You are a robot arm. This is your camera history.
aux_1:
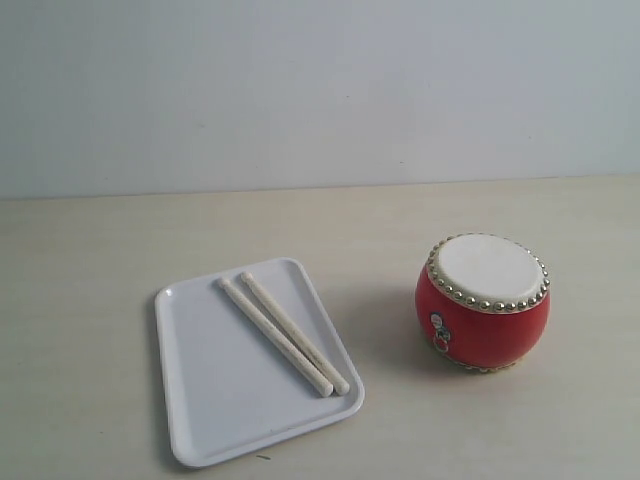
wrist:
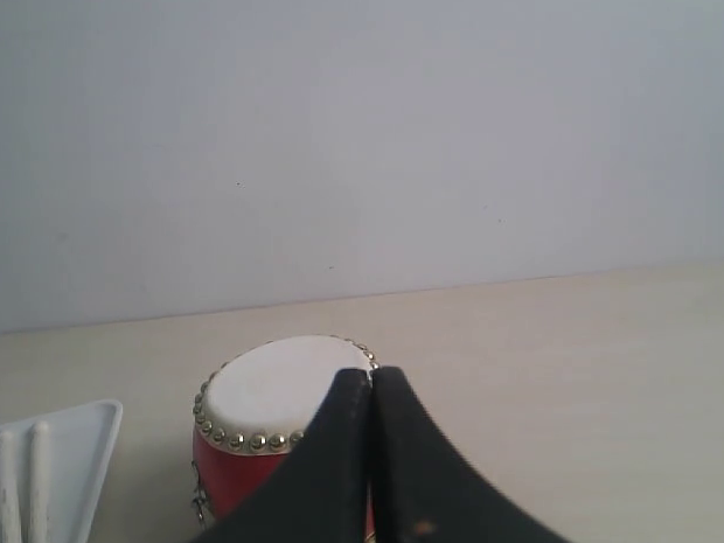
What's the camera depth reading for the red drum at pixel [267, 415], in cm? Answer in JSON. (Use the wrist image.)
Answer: {"answer_cm": 33.0}
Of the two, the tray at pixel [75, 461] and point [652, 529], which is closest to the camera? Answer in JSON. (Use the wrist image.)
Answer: {"answer": "point [652, 529]"}
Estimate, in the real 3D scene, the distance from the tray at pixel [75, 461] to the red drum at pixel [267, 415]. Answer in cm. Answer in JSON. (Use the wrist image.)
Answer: {"answer_cm": 26.0}
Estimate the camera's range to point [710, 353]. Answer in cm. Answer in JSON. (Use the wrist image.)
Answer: {"answer_cm": 50.6}
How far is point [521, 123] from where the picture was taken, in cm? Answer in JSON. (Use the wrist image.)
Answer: {"answer_cm": 61.3}
